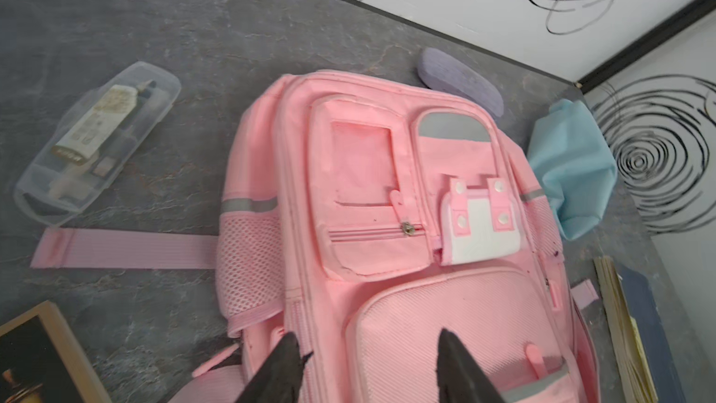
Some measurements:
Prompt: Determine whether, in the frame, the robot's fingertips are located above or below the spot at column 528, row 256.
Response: below

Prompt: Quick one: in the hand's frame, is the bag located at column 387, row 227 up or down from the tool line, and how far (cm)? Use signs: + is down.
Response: 7.9

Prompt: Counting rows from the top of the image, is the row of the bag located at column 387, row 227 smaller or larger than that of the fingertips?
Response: smaller

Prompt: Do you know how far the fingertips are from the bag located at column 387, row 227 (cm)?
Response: 18.0

